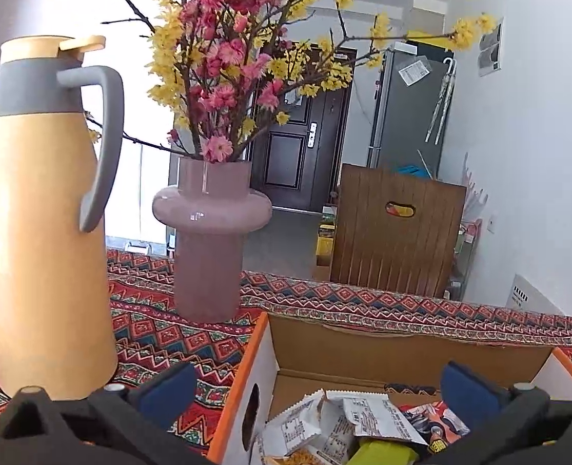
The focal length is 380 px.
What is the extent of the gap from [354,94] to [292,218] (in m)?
1.721

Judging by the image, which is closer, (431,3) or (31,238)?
(31,238)

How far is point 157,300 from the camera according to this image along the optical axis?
1.656ft

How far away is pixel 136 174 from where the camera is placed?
2729mm

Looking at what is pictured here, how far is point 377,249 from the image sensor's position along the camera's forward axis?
3.771ft

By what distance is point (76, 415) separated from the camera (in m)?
0.077

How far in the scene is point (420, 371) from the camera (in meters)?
0.356

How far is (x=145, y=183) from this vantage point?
2.734 meters

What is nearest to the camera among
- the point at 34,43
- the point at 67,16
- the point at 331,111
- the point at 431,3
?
the point at 34,43

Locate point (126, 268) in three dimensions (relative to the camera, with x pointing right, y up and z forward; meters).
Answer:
(-0.268, -0.055, 0.602)

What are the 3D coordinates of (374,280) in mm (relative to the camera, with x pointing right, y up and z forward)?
(276, -149, 1175)

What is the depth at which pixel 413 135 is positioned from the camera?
2863 mm

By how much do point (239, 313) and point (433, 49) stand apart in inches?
118.69

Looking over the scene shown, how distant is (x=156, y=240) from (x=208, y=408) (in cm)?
269.3

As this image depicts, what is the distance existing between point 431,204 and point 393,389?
2.821ft

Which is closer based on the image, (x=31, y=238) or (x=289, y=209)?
(x=31, y=238)

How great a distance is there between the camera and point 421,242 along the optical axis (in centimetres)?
112.3

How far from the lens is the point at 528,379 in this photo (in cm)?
34.3

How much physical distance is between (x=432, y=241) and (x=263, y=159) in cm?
388.7

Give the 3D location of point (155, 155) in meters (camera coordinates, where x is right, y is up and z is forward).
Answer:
(-0.962, 0.576, 2.670)

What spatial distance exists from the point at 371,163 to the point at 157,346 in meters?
2.882

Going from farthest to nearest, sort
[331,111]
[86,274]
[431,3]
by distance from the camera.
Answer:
[331,111] → [431,3] → [86,274]

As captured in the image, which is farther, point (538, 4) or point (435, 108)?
point (435, 108)
